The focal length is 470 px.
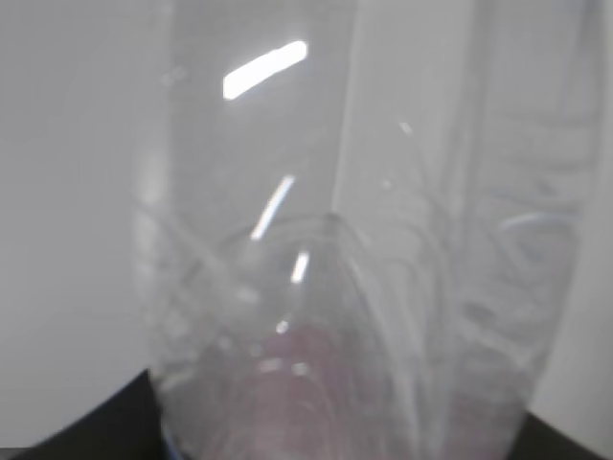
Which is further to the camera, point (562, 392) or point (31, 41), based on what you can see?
point (31, 41)

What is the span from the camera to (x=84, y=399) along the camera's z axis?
335 millimetres

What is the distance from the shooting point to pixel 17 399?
329 mm

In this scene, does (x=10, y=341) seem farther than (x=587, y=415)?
Yes

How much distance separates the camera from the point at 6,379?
0.329 metres

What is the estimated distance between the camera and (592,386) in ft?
0.808

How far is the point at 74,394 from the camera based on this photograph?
1.098ft

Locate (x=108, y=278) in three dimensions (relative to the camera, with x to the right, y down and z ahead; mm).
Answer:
(-146, 47, 349)

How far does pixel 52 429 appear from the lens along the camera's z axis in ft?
1.082

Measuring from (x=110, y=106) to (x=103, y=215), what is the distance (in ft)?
0.263

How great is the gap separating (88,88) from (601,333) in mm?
355

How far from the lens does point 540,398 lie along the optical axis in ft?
0.949

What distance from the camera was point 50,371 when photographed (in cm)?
33.4

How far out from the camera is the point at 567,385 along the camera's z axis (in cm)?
26.6

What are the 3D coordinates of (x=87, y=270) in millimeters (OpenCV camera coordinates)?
(-160, 41, 348)

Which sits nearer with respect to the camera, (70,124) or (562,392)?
(562,392)

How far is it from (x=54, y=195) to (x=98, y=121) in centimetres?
6.4

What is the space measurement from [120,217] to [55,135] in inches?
2.95

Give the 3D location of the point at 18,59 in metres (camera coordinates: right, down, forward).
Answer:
(-0.201, -0.108, 0.332)

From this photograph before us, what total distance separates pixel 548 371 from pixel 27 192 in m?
0.370
